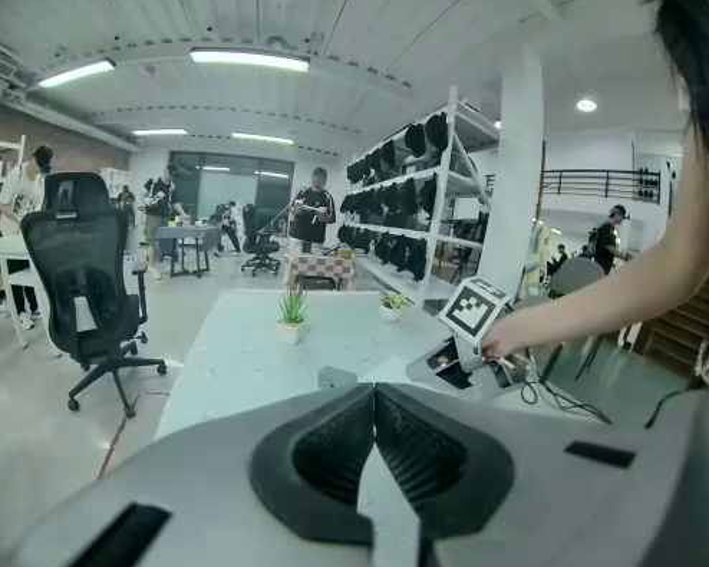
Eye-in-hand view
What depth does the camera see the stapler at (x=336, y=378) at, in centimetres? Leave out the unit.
31.4
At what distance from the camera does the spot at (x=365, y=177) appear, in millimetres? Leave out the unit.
2446
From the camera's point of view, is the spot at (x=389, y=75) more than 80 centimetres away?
yes
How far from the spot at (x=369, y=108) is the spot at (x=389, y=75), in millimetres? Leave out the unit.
949
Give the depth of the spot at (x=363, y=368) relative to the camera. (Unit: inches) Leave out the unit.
15.4
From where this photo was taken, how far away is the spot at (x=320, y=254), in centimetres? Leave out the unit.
224.5
